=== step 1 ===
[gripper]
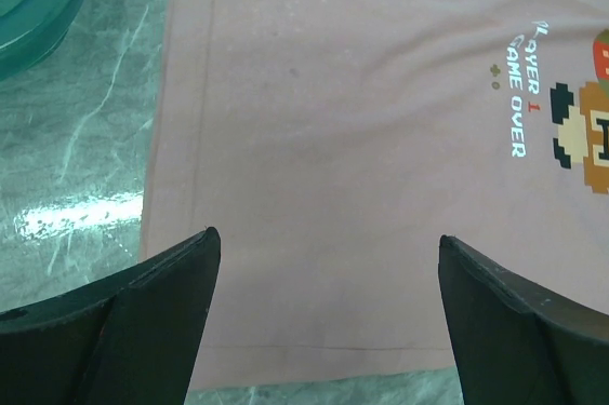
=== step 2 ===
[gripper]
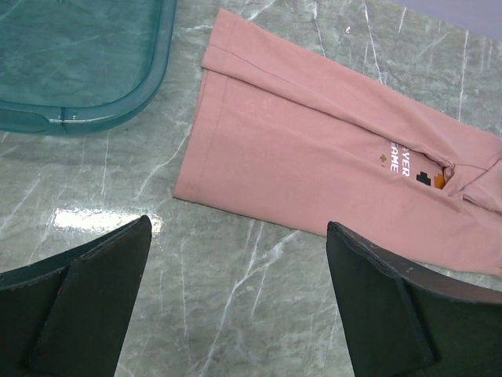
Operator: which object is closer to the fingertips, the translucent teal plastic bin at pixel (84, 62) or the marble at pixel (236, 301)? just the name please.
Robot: marble
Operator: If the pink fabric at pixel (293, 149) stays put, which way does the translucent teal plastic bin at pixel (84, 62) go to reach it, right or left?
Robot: right
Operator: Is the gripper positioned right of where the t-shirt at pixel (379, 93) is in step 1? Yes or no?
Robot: no
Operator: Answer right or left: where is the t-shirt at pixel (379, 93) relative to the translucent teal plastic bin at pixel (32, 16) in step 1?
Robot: right
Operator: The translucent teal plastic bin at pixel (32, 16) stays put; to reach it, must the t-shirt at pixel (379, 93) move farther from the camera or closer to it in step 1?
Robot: closer
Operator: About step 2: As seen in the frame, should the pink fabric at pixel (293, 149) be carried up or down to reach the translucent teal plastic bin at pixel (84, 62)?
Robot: up
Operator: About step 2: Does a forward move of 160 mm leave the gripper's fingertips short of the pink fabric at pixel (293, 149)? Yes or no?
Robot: yes
